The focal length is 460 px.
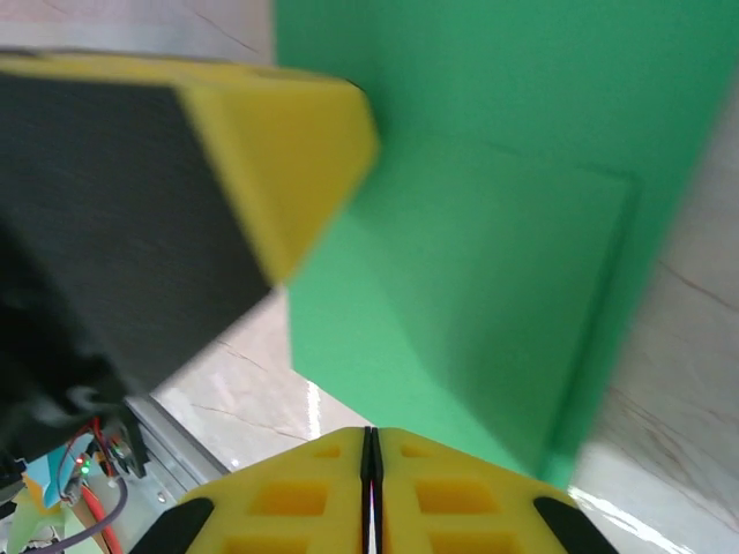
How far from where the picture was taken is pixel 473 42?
0.081 meters

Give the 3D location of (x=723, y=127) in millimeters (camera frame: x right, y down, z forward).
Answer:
(50, -21, 62)

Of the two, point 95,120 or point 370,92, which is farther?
point 370,92

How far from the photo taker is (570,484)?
0.329ft

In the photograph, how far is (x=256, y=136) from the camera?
2.74 inches

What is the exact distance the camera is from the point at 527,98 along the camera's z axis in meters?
0.078

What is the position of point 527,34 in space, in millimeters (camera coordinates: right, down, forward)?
(27, -40, 74)

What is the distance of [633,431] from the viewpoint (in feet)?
0.283

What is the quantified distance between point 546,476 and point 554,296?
0.150ft

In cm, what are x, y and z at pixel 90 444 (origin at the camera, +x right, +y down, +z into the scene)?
(-25.8, 15.7, 42.3)

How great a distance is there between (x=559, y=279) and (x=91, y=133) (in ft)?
0.263

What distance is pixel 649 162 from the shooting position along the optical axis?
69 millimetres

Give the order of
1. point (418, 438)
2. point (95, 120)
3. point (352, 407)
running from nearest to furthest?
point (95, 120) → point (418, 438) → point (352, 407)

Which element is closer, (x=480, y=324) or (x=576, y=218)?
(x=576, y=218)

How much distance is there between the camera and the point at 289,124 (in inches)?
2.93

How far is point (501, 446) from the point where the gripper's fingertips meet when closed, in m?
0.037

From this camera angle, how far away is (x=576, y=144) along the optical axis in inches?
2.96

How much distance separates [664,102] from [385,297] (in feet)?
0.238

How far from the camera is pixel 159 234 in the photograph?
7.0cm

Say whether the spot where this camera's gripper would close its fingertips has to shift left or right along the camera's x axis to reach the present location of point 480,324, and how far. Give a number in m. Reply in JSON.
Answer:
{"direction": "right", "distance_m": 0.025}

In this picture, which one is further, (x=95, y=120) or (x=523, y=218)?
(x=523, y=218)

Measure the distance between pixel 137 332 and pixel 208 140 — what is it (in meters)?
0.035

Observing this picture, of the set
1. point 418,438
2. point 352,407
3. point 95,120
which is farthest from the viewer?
point 352,407

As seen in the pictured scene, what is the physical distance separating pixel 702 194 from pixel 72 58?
104 millimetres

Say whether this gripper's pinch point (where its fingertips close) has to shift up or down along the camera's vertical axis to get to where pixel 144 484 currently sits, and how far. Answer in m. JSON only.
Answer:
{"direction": "down", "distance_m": 0.147}

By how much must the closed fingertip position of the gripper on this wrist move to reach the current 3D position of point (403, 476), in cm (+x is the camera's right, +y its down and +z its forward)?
(0.5, -0.5, -2.4)

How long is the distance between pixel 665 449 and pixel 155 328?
3.73 inches
